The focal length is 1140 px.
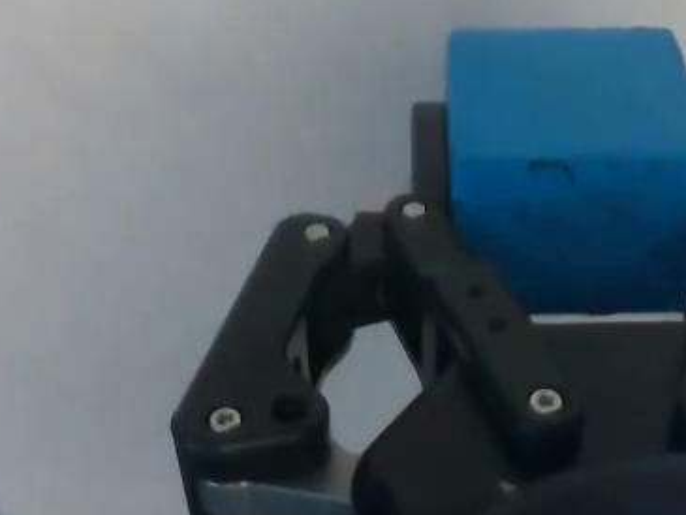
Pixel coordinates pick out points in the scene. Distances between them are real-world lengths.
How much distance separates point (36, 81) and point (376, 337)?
156 millimetres

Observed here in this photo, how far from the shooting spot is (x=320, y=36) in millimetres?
367

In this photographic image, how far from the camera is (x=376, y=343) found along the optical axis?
45.2cm

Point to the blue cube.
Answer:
(577, 166)

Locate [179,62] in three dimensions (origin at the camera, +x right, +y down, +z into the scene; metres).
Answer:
(-0.053, -0.063, 0.383)

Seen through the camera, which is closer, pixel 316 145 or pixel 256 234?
pixel 316 145

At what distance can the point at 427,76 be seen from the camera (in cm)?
37.0

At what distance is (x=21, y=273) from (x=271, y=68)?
0.479 ft

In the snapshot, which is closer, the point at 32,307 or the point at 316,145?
the point at 316,145

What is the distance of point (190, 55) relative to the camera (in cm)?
38.0

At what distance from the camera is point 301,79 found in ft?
1.24

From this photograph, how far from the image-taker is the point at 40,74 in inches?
15.53

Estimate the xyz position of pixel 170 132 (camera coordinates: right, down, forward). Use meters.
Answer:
(-0.059, -0.043, 0.401)

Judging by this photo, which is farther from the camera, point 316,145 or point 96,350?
point 96,350

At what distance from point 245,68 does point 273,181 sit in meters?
0.04

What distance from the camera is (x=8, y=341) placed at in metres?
0.48

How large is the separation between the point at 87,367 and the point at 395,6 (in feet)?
0.72

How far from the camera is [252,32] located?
370 millimetres
